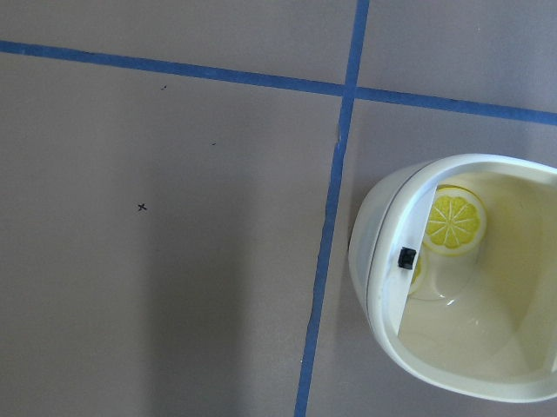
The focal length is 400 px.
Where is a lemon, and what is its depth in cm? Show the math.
Location: (455, 228)
Edges: (448, 255), (466, 190)
Span in pixels = sqrt((466 - 448)^2 + (255 - 190)^2) = 67 px
Actual span ≈ 5.8 cm
Distance from the camera = focal length * actual span / span in pixels = 400 * 5.8 / 67 = 34.6 cm
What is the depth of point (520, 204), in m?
0.31
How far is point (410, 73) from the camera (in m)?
0.34
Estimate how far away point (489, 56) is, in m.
0.34
